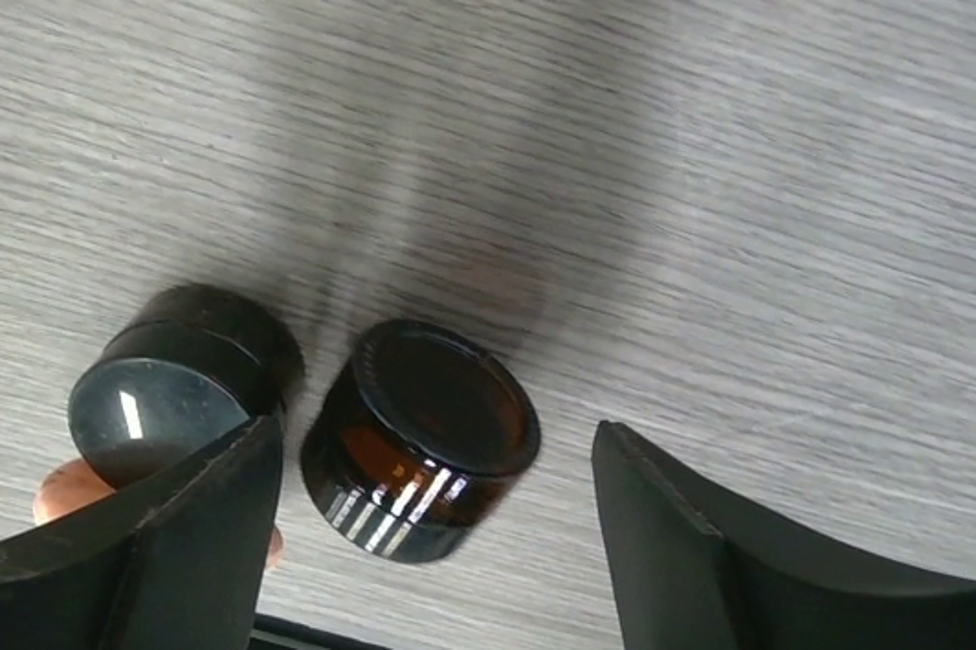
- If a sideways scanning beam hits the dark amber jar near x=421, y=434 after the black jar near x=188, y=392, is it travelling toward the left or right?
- Right
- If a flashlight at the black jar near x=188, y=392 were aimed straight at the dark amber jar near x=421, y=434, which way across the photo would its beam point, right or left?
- Right
